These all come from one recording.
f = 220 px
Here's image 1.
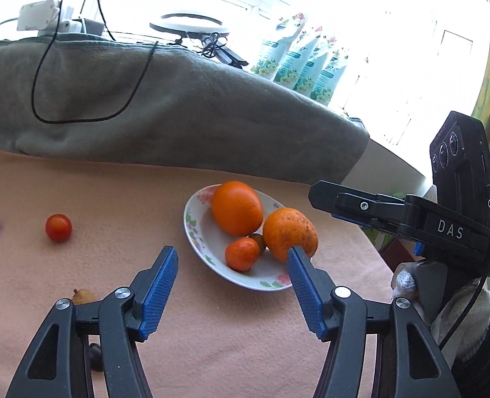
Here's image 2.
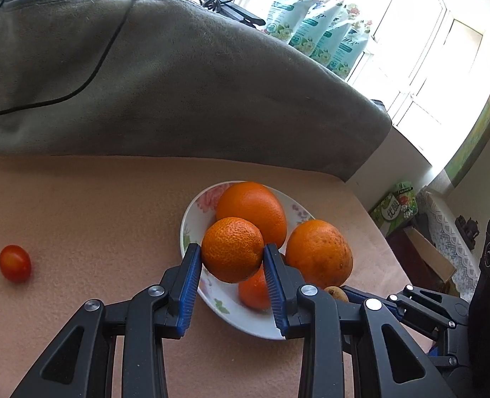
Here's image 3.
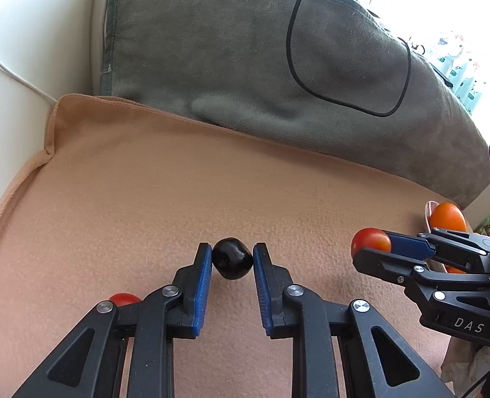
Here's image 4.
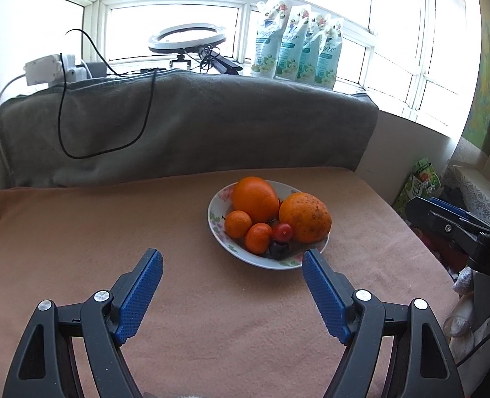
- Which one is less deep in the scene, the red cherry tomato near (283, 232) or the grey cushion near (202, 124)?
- The red cherry tomato.
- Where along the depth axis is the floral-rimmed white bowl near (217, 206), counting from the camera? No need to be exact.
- 32 cm.
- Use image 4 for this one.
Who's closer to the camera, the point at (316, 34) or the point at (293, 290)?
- The point at (293, 290).
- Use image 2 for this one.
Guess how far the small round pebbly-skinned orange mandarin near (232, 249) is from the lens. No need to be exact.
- 11 cm.
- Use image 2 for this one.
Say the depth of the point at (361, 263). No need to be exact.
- 30 cm.
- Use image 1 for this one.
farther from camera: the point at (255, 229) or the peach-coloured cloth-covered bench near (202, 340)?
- The point at (255, 229).
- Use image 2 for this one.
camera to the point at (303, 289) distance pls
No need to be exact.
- 8 cm.
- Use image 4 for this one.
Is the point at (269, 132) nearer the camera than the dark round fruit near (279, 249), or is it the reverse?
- The dark round fruit near (279, 249).
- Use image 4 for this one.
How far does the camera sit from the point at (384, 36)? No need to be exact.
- 98 cm.
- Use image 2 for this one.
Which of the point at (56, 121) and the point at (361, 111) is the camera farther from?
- The point at (361, 111).
